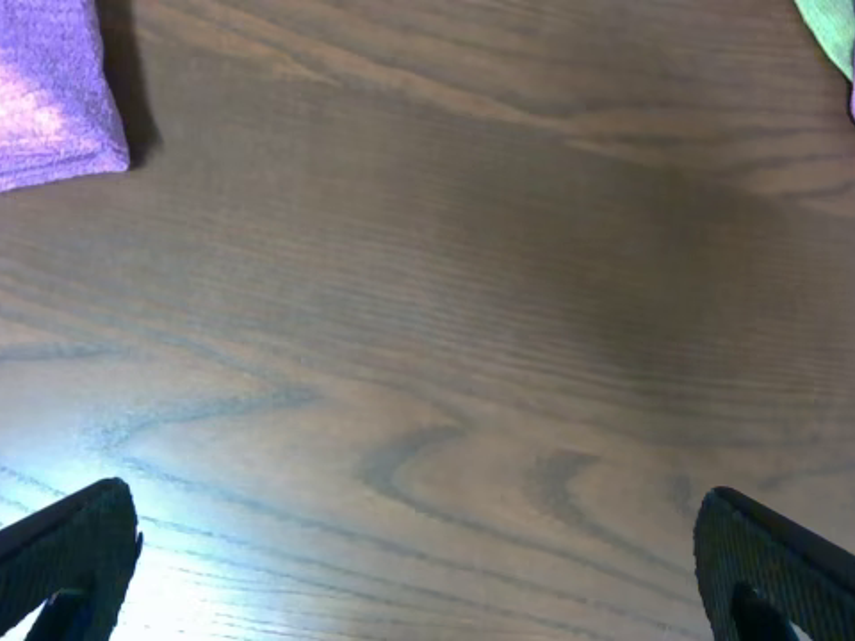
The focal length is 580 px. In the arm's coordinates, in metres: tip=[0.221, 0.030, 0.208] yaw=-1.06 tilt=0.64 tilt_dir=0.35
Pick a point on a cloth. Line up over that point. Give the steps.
Cloth: pixel (0, 123)
Going straight down, the gripper lands at: (362, 463)
Gap right in the image ≈ -0.188 m
Gap up in the image ≈ 0.168 m
Image right, in the arm's axes = (cos(yaw), sin(yaw)) = (cos(-1.06), sin(-1.06)) = (0.489, -0.872)
Image up, in the arm's axes = (-sin(yaw), cos(yaw)) = (0.872, 0.489)
Move = gap right * image right + gap up * image up = -0.188 * (0.489, -0.872) + 0.168 * (0.872, 0.489) = (0.055, 0.246) m
Goal = tip + move = (0.221, 0.030) + (0.055, 0.246) = (0.276, 0.276) m
Distance to move = sqrt(0.055^2 + 0.246^2) = 0.252 m
Lined up already (within 0.02 m)? 0.252 >= 0.02, so no
